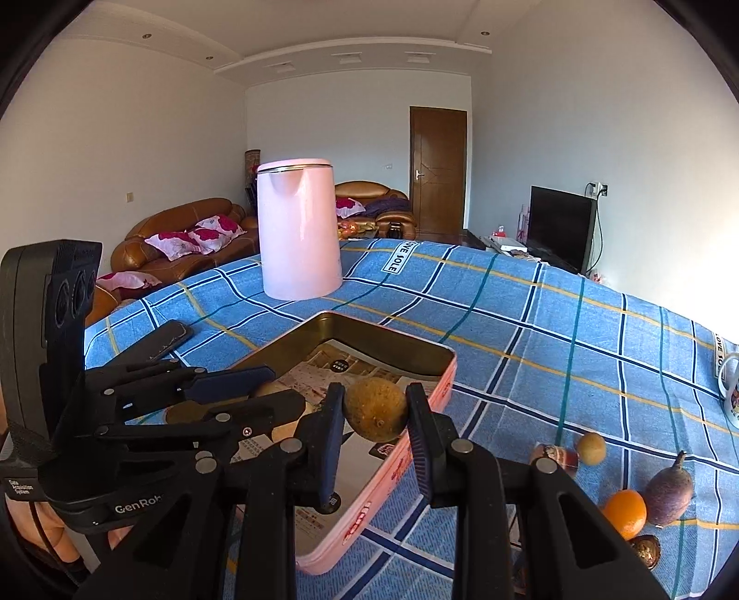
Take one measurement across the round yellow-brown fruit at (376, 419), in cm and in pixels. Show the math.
True size ≈ 2.7 cm
Opposite edges: (376, 376), (376, 443)
Size in the image = 443 - 376 = 67 px
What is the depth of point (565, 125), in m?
1.318
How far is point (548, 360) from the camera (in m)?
0.283
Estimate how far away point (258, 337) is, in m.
0.329
